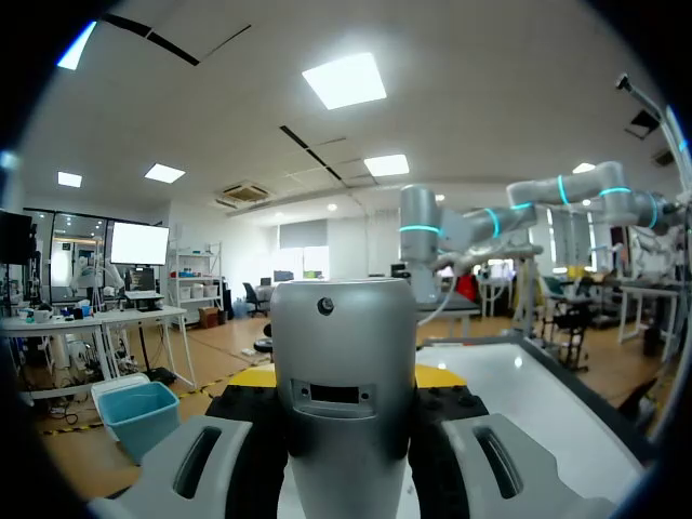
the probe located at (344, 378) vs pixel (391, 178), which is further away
Pixel (391, 178).

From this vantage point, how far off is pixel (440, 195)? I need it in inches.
About 162.3 in.

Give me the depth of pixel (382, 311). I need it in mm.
About 68 mm.

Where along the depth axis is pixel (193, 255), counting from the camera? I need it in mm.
About 3920 mm.

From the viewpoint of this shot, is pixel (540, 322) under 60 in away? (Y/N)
N.

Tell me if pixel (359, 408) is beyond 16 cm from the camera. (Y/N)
N.

